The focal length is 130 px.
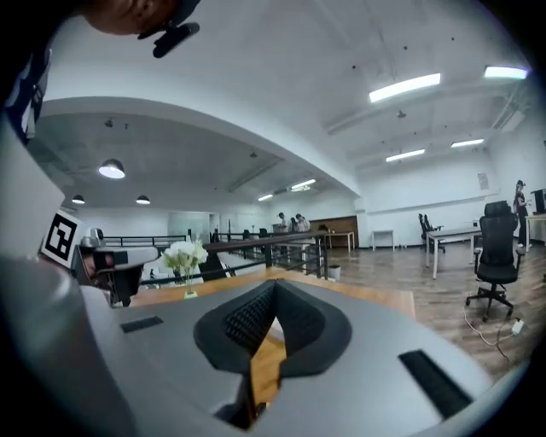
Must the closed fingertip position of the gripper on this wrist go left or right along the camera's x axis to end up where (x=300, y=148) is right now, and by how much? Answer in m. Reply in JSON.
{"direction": "right", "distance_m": 0.422}

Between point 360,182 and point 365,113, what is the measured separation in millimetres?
3253

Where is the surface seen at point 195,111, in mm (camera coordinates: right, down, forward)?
(-750, -996, 896)

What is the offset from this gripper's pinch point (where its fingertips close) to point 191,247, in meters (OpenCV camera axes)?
(-0.292, 0.053, 0.300)

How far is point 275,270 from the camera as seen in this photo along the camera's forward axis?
1108 millimetres

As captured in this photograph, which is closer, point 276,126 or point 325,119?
point 276,126

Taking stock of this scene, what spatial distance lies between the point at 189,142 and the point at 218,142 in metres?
0.88

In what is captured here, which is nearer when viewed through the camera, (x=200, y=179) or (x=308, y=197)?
(x=200, y=179)

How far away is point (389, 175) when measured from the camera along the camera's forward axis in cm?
396.0

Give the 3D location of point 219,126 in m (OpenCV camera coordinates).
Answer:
(-0.600, -0.972, 1.158)

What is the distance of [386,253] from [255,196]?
21.266 ft

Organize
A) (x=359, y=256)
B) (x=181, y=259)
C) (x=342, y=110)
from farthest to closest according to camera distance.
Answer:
(x=359, y=256) > (x=342, y=110) > (x=181, y=259)

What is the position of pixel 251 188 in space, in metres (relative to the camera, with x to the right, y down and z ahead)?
(-1.343, -1.604, 6.950)

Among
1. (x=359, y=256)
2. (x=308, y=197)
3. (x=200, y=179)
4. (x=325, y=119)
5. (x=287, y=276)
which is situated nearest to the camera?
(x=287, y=276)

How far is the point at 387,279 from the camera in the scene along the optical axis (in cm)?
208.2

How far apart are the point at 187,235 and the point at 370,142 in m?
8.61

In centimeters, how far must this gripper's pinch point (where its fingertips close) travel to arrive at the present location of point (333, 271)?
287.5

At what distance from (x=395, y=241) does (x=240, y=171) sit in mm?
7065

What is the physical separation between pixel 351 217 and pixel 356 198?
903 mm

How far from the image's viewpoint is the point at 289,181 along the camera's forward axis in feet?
20.69

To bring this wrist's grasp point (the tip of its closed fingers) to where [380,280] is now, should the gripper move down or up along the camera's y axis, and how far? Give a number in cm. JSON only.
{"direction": "down", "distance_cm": 128.4}

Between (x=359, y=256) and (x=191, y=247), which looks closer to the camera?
(x=191, y=247)

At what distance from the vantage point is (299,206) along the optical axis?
7.19 metres

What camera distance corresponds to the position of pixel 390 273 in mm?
2295

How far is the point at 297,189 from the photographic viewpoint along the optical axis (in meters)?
5.91

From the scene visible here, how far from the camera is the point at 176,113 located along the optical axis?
849mm

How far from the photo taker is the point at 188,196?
18.233 feet
